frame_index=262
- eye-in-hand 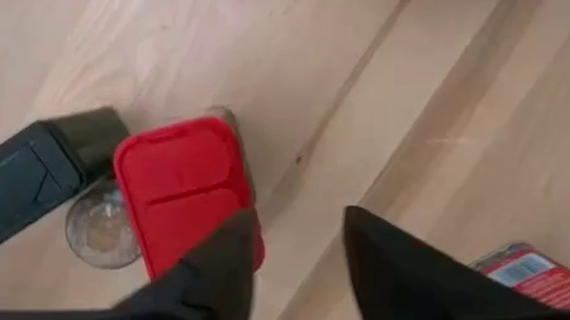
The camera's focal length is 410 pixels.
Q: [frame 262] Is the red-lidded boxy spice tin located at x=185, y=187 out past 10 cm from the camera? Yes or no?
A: Yes
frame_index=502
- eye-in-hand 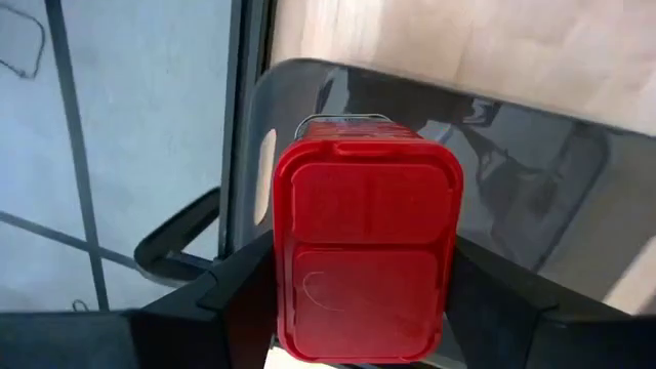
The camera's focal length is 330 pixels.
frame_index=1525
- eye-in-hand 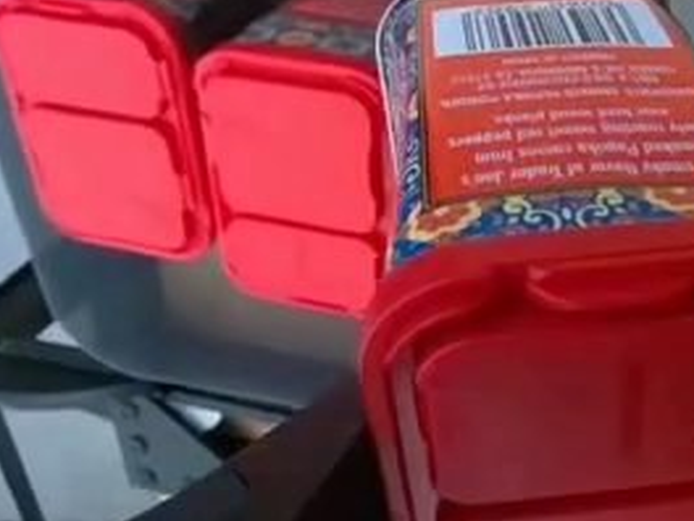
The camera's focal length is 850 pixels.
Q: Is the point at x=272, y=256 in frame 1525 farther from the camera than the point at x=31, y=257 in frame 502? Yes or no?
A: No
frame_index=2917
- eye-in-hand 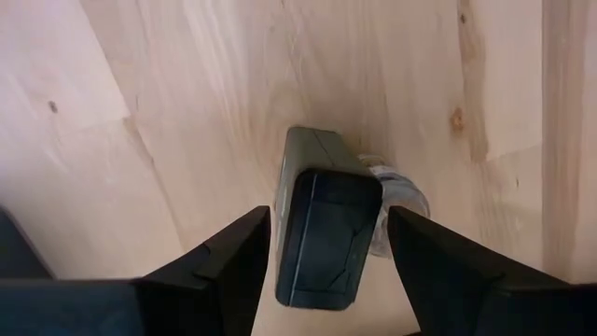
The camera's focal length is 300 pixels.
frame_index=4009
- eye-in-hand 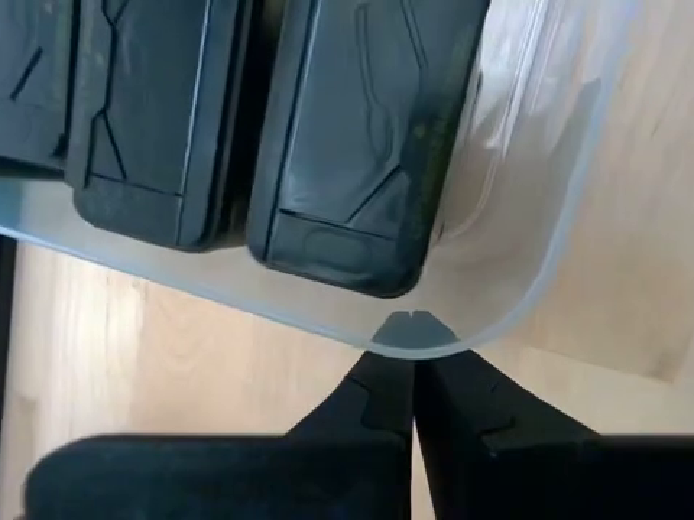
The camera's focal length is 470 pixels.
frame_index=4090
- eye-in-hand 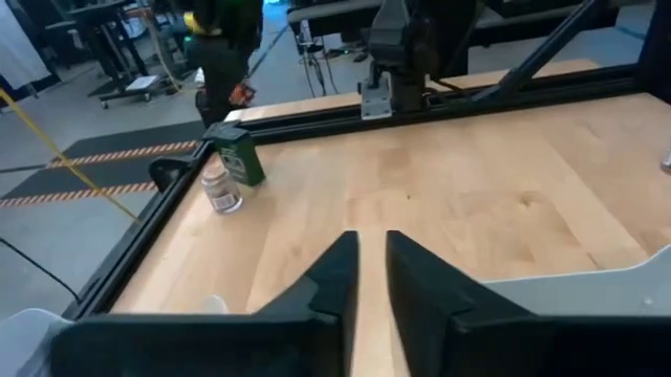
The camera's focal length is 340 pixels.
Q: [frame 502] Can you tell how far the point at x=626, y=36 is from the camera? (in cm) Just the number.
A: 16.3
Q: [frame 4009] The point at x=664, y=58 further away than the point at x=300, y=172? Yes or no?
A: Yes
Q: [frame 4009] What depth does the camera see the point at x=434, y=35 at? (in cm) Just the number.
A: 6.4
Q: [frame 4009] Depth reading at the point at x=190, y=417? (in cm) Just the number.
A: 18.6
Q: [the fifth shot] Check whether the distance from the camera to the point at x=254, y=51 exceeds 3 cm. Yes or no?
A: Yes
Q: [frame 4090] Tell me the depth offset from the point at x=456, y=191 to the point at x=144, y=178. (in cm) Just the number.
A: 190.4
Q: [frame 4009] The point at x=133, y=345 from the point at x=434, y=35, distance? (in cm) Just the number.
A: 17.0
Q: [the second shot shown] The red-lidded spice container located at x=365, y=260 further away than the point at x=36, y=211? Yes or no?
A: No
